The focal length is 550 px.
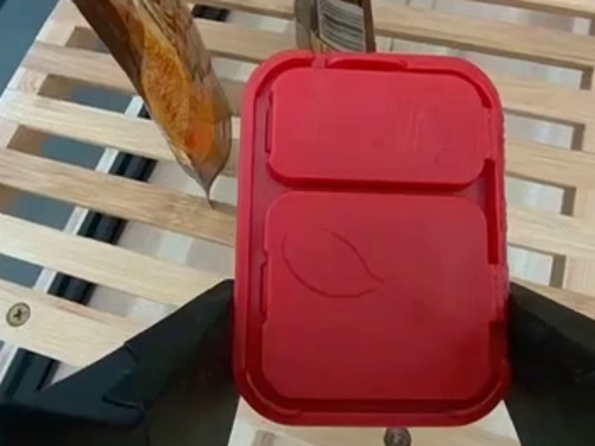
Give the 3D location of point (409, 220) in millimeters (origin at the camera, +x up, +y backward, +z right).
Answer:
(0, -92, 19)

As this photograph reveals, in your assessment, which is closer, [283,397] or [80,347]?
[283,397]

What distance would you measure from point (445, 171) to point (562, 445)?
0.045 m

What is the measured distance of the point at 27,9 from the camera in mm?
1587

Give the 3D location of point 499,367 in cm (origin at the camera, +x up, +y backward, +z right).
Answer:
(-2.4, -9.2, 3.4)

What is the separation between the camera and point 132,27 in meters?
0.132

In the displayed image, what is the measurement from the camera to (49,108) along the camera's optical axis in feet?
0.784

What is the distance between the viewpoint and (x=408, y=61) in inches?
3.80

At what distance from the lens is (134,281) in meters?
0.197

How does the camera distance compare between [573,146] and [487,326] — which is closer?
[487,326]

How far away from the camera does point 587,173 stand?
19.3 cm

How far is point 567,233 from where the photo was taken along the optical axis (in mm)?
186

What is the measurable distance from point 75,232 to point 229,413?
0.504 ft

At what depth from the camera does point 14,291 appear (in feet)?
0.661

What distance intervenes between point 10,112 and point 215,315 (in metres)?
0.197

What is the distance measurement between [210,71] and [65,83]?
91mm

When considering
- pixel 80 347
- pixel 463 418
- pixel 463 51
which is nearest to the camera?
pixel 463 418

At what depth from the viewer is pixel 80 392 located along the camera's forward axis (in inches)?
2.55

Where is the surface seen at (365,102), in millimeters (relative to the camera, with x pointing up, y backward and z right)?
(21, -94, 12)

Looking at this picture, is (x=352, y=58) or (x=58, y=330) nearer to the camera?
(x=352, y=58)

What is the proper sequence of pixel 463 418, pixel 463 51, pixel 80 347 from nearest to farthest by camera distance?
1. pixel 463 418
2. pixel 80 347
3. pixel 463 51

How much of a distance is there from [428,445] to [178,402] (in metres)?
0.121
